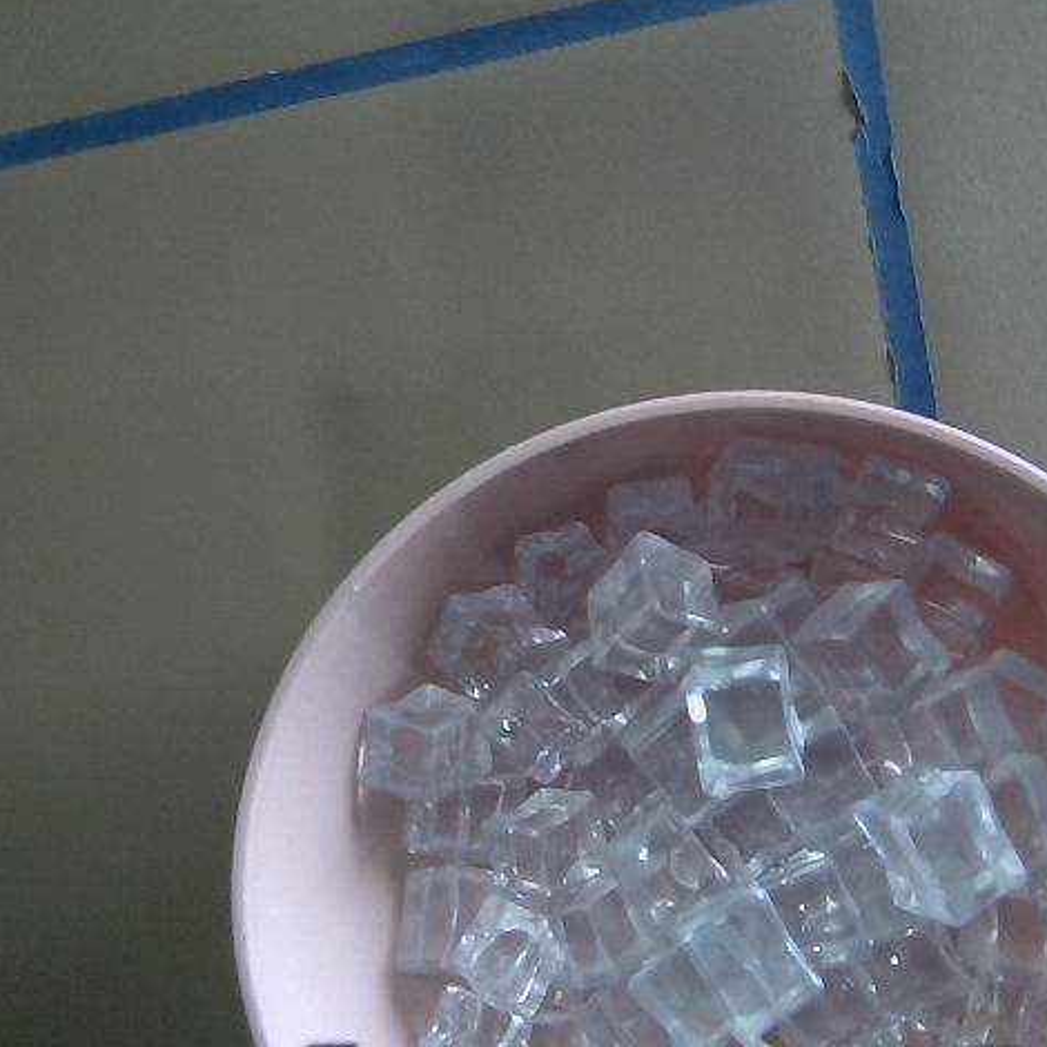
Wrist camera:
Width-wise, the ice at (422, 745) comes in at 30 mm.
